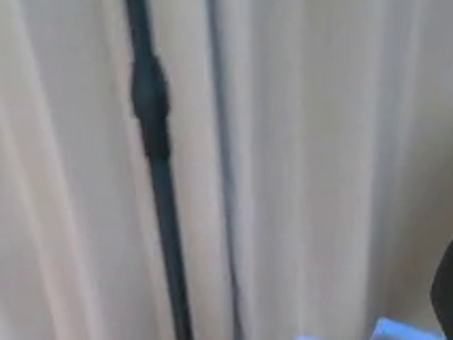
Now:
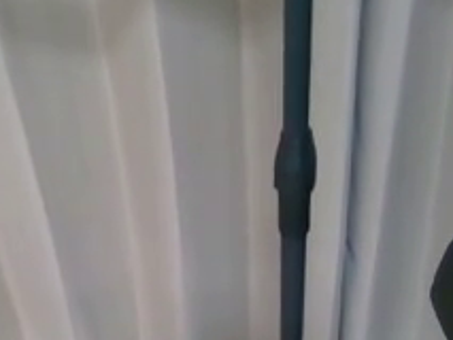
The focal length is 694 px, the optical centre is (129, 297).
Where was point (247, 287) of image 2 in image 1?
[141, 223]
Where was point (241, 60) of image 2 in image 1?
[102, 1]
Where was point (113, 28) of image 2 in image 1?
out of view
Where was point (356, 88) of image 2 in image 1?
[212, 19]
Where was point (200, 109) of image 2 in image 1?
[69, 53]
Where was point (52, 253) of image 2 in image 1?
out of view
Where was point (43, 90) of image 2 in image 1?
out of view
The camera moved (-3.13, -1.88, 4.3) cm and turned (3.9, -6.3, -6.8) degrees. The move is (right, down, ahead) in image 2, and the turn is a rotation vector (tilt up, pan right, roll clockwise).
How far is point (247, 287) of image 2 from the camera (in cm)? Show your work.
Match in image 1: (141, 223)
Lens distortion: small
Corrected for the turn = (141, 223) rotated by (-3.9, 6.3, 6.8) degrees = (223, 276)
Shift in x = 223 - 247 = -24 px
Pixels from centre = 223 - 129 = 94 px
Depth = (focal length × move right - pixels from centre × move ahead) / shift = (694 × (-3.13) - 94 × 4.3) / (-24) = (-2172.22 - 404.2) / (-24) = -2576.42 / (-24) = 107.4 cm
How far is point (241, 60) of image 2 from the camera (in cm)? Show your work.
Match in image 1: (102, 1)
Lens distortion: small
Corrected for the turn = (102, 1) rotated by (-3.9, 6.3, 6.8) degrees = (210, 58)
Shift in x = 210 - 241 = -31 px
Pixels from centre = 210 - 129 = 81 px
Depth = (focal length × move right - pixels from centre × move ahead) / shift = (694 × (-3.13) - 81 × 4.3) / (-31) = (-2172.22 - 348.3) / (-31) = -2520.52 / (-31) = 81.3 cm
